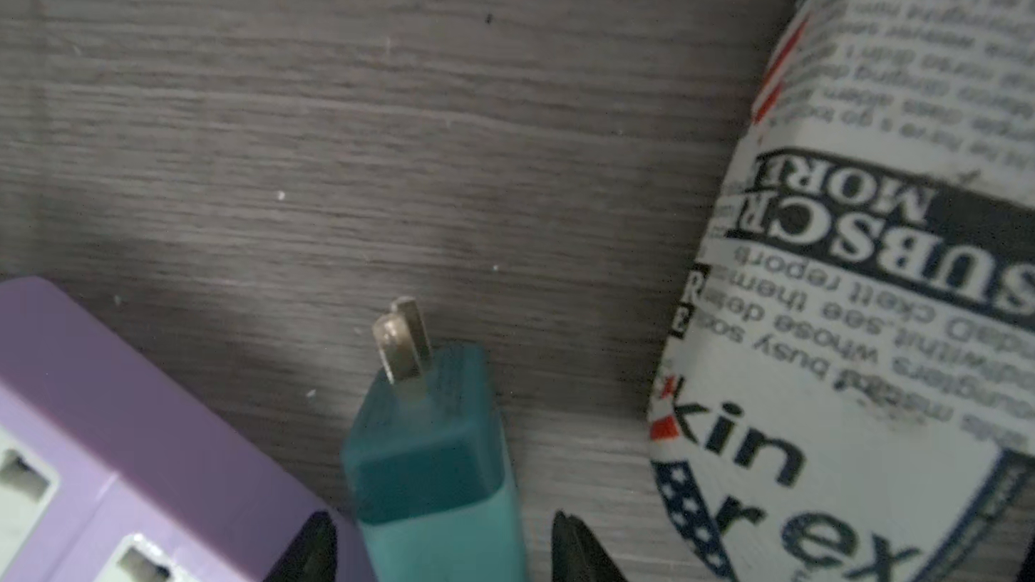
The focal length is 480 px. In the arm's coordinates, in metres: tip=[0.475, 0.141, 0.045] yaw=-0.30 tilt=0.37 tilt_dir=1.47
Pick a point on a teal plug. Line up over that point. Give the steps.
Teal plug: pixel (443, 501)
Where the gripper would land: (454, 539)
Offset right in the picture: about 0.000 m
Offset up in the picture: about 0.018 m
Picture right, in the arm's axes = (cos(yaw), sin(yaw)) = (cos(-0.30), sin(-0.30)) = (0.955, -0.296)
Picture up, in the arm's axes = (-sin(yaw), cos(yaw)) = (0.296, 0.955)
Move = offset right * picture right + offset up * picture up = 0.000 * (0.955, -0.296) + 0.018 * (0.296, 0.955) = (0.005, 0.017) m
New position = tip + move = (0.475, 0.141) + (0.005, 0.017) = (0.480, 0.158) m
Length of the move = sqrt(0.005^2 + 0.017^2) = 0.018 m
Lined up before the move (within 0.02 m)? 0.018 < 0.02, so yes
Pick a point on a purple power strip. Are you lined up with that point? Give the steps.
Purple power strip: pixel (13, 464)
Where the gripper would land: (454, 539)
Offset right in the picture: about -0.086 m
Offset up in the picture: about 0.014 m
Picture right, in the arm's axes = (cos(yaw), sin(yaw)) = (cos(-0.30), sin(-0.30)) = (0.955, -0.296)
Picture up, in the arm's axes = (-sin(yaw), cos(yaw)) = (0.296, 0.955)
Move = offset right * picture right + offset up * picture up = -0.086 * (0.955, -0.296) + 0.014 * (0.296, 0.955) = (-0.078, 0.039) m
New position = tip + move = (0.475, 0.141) + (-0.078, 0.039) = (0.397, 0.180) m
Length of the move = sqrt((-0.078)^2 + 0.039^2) = 0.087 m
Lined up (within 0.02 m)? 0.087 >= 0.02, so no
